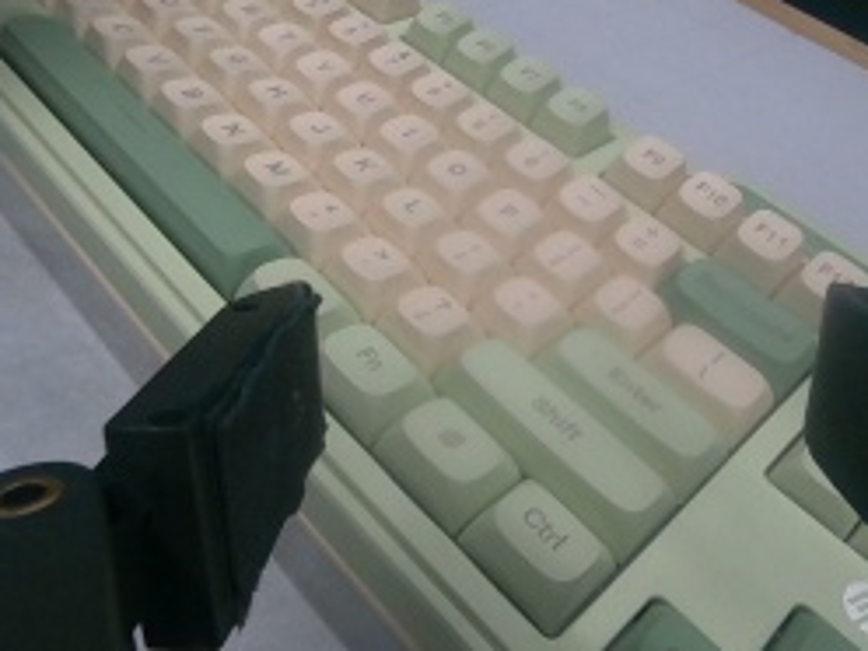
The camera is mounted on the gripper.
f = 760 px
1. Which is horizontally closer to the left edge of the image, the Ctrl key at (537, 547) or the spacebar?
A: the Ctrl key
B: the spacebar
B
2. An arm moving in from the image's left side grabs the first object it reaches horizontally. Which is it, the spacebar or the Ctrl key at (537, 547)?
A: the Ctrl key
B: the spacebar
B
